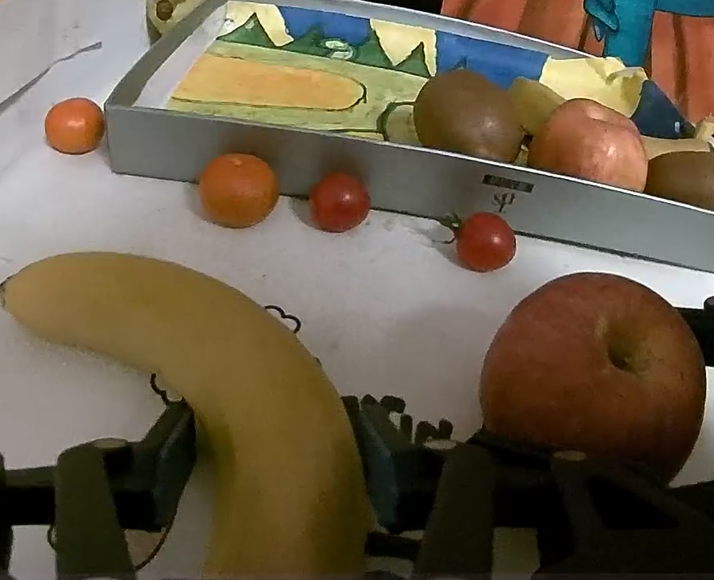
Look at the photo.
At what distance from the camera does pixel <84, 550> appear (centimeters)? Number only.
6.4
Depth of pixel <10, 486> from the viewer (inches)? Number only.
3.2
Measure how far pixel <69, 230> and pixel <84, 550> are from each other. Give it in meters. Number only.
0.192
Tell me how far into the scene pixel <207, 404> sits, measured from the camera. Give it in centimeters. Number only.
14.4
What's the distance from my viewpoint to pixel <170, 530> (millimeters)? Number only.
143
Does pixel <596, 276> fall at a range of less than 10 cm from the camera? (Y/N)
N
